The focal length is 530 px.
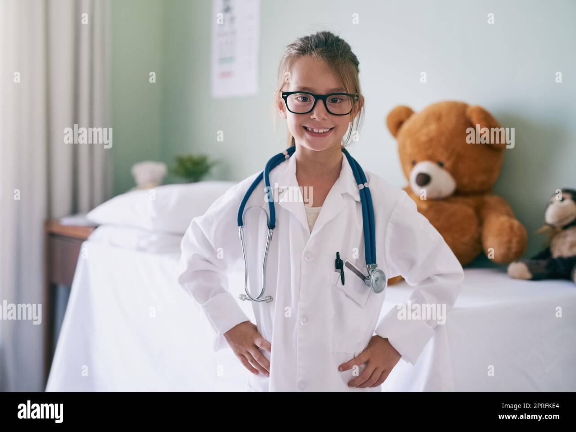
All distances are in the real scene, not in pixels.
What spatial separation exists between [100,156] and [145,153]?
1.03 ft

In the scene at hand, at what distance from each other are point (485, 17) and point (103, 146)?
1.74 metres

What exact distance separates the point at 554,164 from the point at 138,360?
138 cm

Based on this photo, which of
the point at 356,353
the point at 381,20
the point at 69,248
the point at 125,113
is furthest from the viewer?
the point at 125,113

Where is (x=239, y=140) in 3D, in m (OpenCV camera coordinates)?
(-0.22, -0.34, 2.38)

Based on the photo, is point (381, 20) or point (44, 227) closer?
point (381, 20)

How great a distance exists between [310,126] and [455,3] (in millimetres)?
994

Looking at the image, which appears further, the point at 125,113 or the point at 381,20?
the point at 125,113

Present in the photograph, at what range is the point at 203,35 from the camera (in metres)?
2.53

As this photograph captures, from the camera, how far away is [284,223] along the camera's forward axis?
3.09 ft

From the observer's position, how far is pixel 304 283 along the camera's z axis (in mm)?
903

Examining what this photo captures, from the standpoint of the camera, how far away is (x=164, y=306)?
64.2 inches

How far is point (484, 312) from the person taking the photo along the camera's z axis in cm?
114

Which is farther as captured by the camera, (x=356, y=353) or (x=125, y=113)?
(x=125, y=113)

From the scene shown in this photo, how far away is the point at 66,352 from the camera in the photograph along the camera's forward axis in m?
1.95

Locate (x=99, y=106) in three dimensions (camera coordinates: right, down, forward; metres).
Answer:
(-0.86, -0.50, 2.44)

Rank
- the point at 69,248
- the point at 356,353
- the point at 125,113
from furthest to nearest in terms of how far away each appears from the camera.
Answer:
the point at 125,113, the point at 69,248, the point at 356,353

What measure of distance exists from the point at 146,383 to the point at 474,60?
4.61 ft

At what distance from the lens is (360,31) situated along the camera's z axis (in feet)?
6.13

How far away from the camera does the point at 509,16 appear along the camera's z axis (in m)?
1.52

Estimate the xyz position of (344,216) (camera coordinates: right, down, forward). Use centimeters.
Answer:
(10, 0, 94)

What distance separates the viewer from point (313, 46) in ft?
3.01

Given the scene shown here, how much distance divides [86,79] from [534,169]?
6.12 ft
